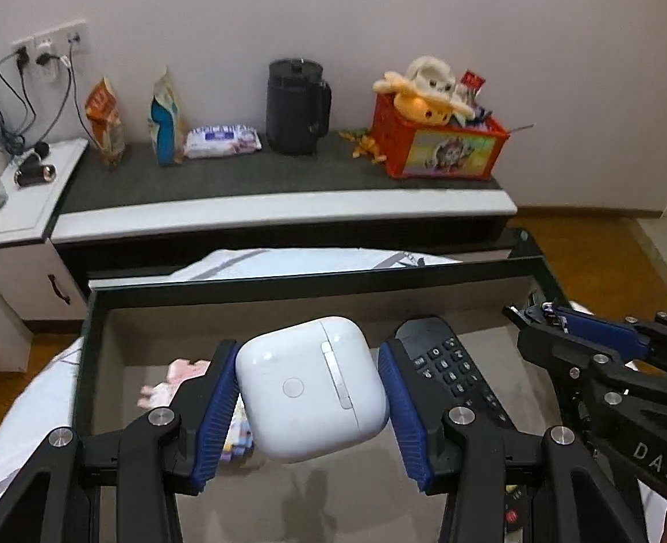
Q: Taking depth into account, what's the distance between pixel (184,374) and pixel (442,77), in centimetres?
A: 78.7 cm.
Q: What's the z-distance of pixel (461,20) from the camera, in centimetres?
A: 76.9 cm.
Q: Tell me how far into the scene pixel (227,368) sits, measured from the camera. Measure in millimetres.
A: 100 mm.
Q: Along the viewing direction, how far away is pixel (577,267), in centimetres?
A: 138.3 cm.
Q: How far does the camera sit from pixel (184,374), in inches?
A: 6.4 in.
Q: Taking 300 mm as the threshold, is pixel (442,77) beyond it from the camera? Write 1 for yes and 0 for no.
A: 1
